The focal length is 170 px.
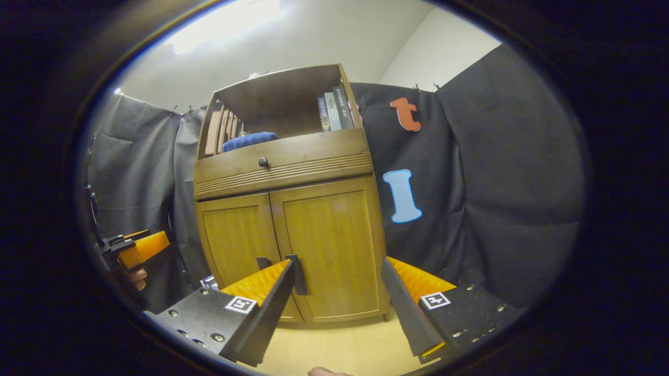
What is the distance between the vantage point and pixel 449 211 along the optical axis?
2.027 ft

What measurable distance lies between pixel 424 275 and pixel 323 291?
290 mm

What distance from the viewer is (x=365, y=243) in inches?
12.36

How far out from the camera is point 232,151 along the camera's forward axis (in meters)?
0.316

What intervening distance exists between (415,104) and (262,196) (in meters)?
0.851

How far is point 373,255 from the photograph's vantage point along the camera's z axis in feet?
1.018

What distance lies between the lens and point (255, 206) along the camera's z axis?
315 millimetres

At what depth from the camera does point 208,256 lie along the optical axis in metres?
0.293

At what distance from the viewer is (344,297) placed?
0.305 metres

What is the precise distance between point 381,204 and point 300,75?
0.623m

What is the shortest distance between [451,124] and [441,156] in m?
0.239

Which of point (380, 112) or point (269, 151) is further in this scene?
point (380, 112)

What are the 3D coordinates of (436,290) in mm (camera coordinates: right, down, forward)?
(64, 71, 74)

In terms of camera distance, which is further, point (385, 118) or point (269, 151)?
point (385, 118)

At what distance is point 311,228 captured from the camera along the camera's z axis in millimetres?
315

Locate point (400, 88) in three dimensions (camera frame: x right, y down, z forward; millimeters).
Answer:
(348, -642, 687)
